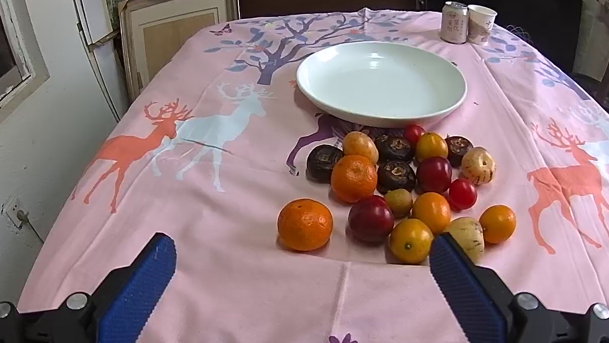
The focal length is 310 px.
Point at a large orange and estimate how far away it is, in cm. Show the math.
Pixel: (305, 221)
Edge pixels: (277, 225), (332, 225)
Apparent span = 332 − 277 = 55 px
Actual span ≈ 4.5 cm
Distance = focal length × actual span ÷ apparent span = 310 × 4.5 ÷ 55 = 25.4 cm
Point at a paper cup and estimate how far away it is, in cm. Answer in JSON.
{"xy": [481, 16], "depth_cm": 56.6}
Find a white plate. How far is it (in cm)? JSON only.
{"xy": [369, 82], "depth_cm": 47.3}
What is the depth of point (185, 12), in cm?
128.8
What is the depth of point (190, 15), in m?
1.296
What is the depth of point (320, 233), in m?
0.245
